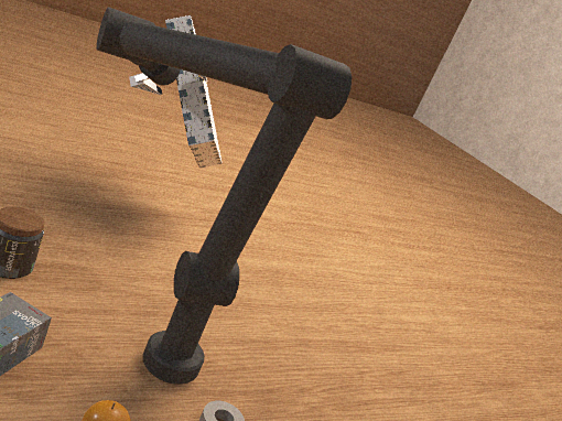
From the camera's viewpoint, the closer of the spot at (463, 255) and the box at (196, 107) is the box at (196, 107).
The distance from the camera to the spot at (52, 222) exceeds that to the jar at (13, 243) by 25.3 centimeters.
The distance from the camera to the spot at (101, 213) is 139.3 centimeters.
From the camera, the spot at (122, 334) is more distant than the spot at (283, 92) by 29.7 centimeters.
The camera's distance to the spot at (150, 347) comes out to 99.6 centimeters.
Relative to the camera, the spot at (230, 74) sits at a depth of 85.0 centimeters.
